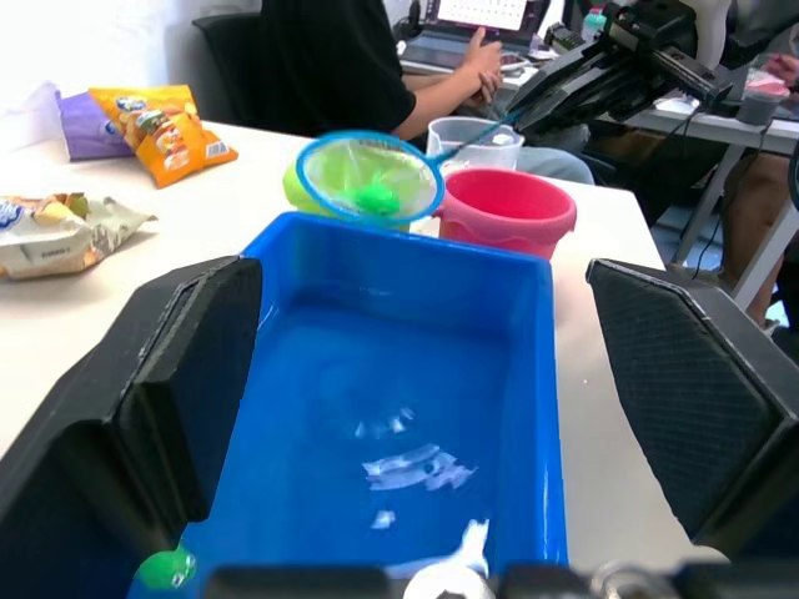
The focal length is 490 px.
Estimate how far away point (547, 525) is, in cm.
18.2
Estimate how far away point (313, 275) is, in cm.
36.4
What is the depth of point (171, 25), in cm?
90.2
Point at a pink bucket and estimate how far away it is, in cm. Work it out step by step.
Pixel: (478, 217)
Opposite edges: (445, 197), (575, 224)
Span in pixels = √((575 - 445)² + (224 - 197)²) = 133 px
Real span ≈ 9.7 cm
Depth = focal length · real span / span in pixels = 490 · 9.7 / 133 = 35.7 cm
